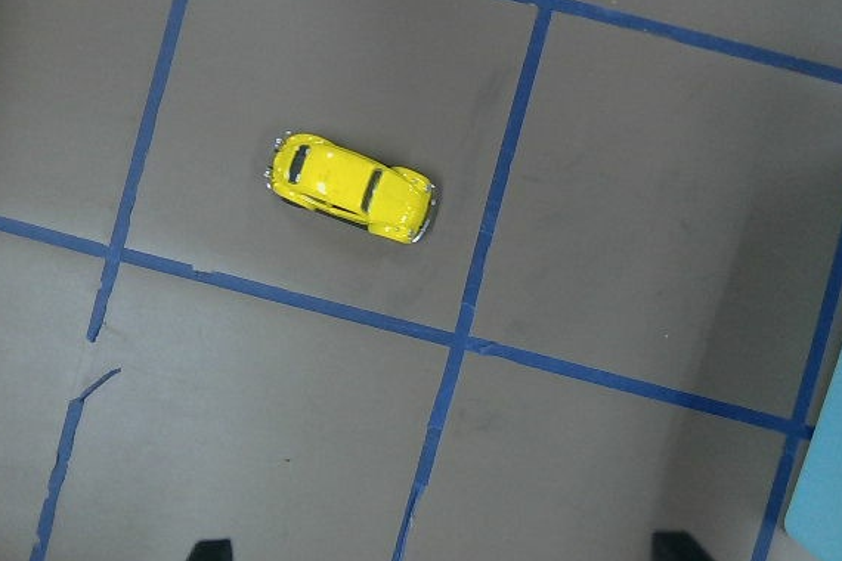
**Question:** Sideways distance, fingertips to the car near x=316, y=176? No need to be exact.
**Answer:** left 59 mm

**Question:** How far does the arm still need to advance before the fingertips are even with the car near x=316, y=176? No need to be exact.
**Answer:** 305 mm

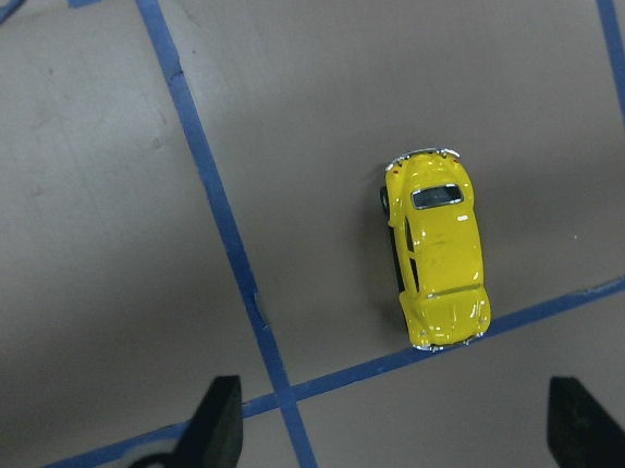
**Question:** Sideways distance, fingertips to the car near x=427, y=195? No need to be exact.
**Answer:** right 26 mm

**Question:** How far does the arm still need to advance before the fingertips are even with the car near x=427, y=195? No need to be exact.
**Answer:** 105 mm

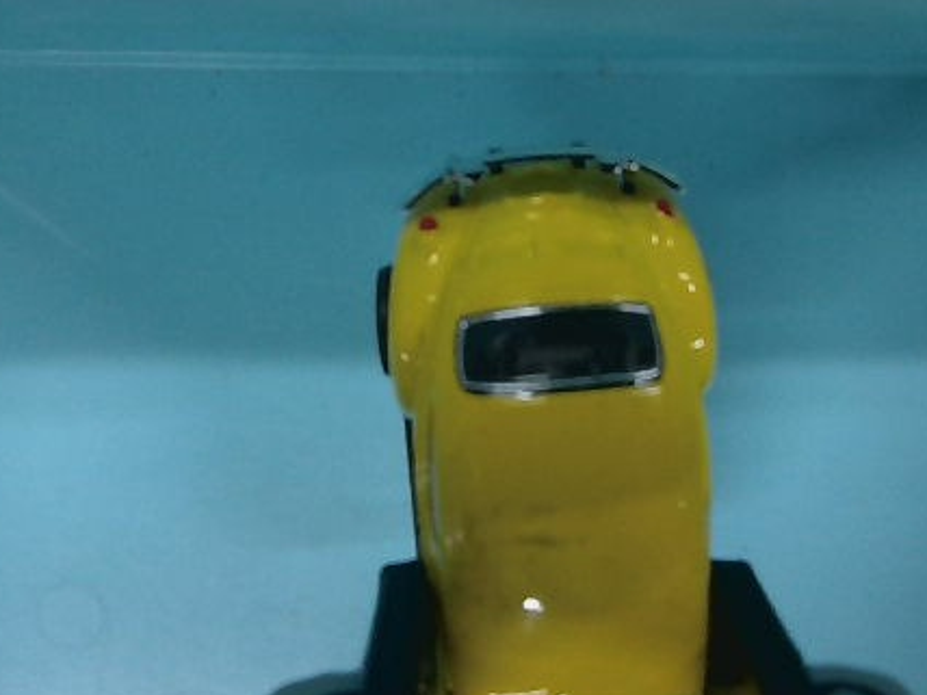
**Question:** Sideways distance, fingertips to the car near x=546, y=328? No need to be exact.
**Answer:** left 4 mm

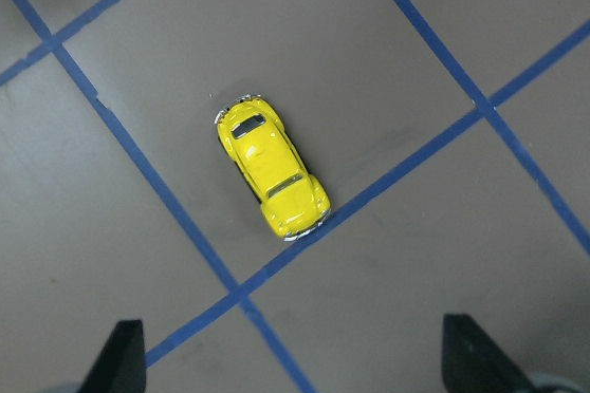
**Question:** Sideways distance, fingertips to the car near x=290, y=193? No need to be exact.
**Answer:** right 12 mm

